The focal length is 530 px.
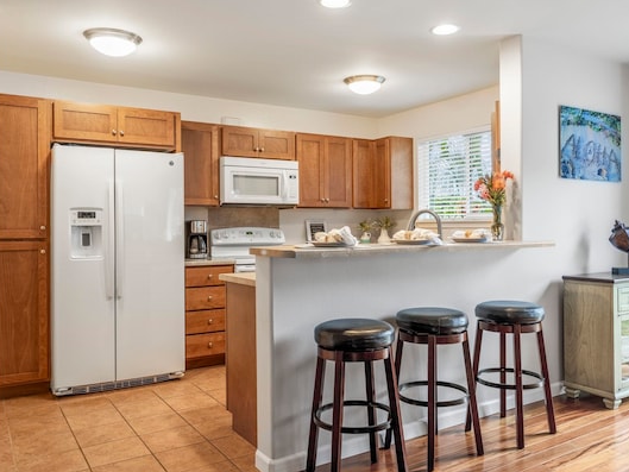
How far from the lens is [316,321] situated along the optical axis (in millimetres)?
2699

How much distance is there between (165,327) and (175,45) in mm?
2130

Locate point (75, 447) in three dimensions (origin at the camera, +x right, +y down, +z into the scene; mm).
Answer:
(-1306, 1159, 2966)

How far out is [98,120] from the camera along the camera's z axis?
4165mm

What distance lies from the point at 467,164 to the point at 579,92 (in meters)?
1.48

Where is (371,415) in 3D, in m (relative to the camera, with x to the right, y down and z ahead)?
(0.29, 0.90, 2.67)

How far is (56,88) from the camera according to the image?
4539 millimetres

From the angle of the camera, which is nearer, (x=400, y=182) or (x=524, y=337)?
(x=524, y=337)

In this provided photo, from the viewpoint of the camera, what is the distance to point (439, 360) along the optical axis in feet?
10.3

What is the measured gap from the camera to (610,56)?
3898mm

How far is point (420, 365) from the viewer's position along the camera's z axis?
3.05m

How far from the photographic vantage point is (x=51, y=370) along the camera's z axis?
3979mm

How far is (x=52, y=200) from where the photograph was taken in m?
3.91

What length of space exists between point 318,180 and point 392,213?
3.68 feet

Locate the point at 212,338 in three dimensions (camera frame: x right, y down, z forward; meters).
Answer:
(-0.88, 0.88, 4.63)

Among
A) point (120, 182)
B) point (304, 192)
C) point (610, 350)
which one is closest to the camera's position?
point (610, 350)

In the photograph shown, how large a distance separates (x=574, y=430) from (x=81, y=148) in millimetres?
3769

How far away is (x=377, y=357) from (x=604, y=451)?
141 cm

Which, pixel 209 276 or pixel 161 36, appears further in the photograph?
pixel 209 276

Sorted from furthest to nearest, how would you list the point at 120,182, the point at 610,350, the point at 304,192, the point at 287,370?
the point at 304,192
the point at 120,182
the point at 610,350
the point at 287,370

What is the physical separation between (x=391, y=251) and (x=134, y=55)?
2.52 metres

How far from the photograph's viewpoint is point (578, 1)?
9.62ft

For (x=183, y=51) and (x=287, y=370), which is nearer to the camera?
(x=287, y=370)
